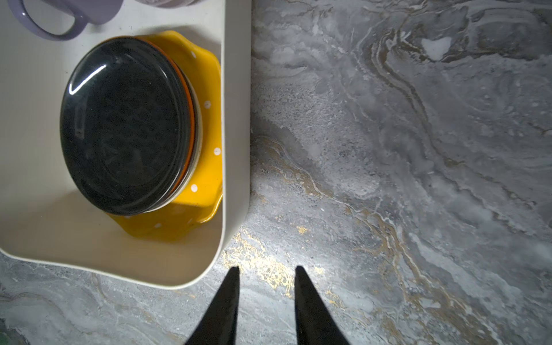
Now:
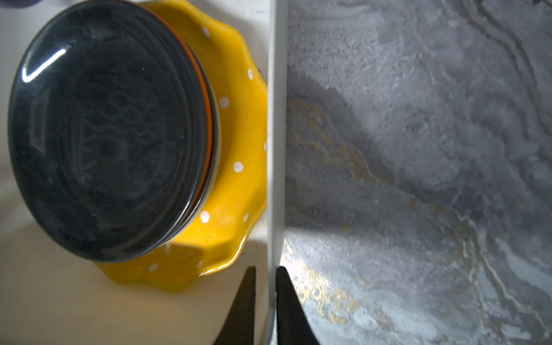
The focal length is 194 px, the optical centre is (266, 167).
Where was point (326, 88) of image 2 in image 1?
[281, 127]
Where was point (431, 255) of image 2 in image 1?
[364, 247]
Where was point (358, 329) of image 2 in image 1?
hidden
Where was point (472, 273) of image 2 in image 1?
[394, 260]
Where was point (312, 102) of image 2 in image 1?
[272, 138]
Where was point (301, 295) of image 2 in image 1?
[274, 282]
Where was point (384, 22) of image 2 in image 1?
[318, 78]
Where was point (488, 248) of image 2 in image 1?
[404, 240]
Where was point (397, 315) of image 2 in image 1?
[343, 294]
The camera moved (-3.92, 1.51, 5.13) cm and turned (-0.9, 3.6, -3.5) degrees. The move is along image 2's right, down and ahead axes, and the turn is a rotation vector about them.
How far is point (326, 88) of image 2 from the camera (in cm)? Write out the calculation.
Same point in image 1: (281, 127)
Lens distortion: small
With the camera's turn undone = (281, 127) rotated by (0.9, -3.6, 3.5) degrees = (271, 125)
Shift in x = 271 − 326 = -55 px
Pixels from centre = 271 − 266 = 5 px
Depth = (focal length × move right − pixels from centre × move ahead) / shift = (194 × (-3.92) − 5 × 5.13) / (-55) = (-760.48 − 25.65) / (-55) = -786.13 / (-55) = 14.3 cm
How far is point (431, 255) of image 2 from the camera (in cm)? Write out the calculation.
Same point in image 1: (364, 247)
Lens distortion: small, but non-square pixels can throw off triangulation
Depth by eye ≈ 13.4 cm
